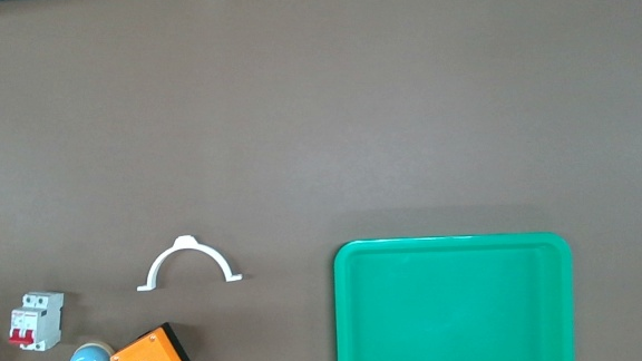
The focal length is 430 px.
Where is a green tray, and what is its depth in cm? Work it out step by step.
Position in the image: (465, 312)
Edge pixels: (337, 332), (572, 324)
Apparent span = sqrt((572 - 337)**2 + (332 - 324)**2) = 235 px
Real span ~ 33.1 cm
Distance from the camera = focal length * real span / apparent span = 430 * 33.1 / 235 = 60.6 cm
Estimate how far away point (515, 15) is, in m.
0.615
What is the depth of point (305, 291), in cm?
63.4
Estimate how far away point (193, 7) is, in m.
0.624
